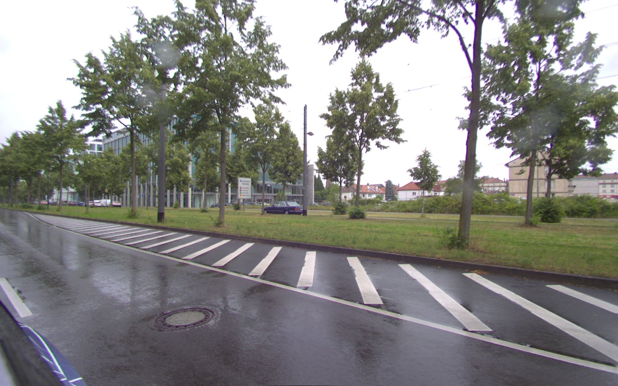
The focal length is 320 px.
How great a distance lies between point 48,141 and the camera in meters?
33.7

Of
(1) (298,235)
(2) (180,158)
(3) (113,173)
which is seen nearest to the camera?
(1) (298,235)

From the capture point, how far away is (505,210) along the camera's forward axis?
36.4m

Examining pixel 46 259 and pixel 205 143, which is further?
pixel 205 143

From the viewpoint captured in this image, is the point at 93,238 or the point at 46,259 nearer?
the point at 46,259

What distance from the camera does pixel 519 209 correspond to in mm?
34418

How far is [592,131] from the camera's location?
14522mm

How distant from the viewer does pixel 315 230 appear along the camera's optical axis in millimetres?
14291

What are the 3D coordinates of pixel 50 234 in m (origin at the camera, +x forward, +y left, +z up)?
(14.70, 11.62, -1.92)

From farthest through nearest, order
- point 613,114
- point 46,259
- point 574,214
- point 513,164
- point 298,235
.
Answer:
point 513,164 → point 574,214 → point 613,114 → point 298,235 → point 46,259

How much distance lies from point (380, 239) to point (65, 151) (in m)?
34.9

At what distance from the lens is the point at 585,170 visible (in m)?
23.7

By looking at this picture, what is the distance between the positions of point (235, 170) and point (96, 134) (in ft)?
98.3

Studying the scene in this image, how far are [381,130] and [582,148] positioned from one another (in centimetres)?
1408

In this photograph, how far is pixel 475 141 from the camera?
7527 millimetres

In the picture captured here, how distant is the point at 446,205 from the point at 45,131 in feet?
149

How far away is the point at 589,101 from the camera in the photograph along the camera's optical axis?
14.0 m

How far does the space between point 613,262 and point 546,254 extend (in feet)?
3.87

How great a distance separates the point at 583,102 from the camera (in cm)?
1441

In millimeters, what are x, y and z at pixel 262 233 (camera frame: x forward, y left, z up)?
(12443, 1630, -1570)

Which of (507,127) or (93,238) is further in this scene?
(507,127)

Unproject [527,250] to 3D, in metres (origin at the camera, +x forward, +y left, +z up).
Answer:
(8.15, -5.67, -1.44)

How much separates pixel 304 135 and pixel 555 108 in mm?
15923
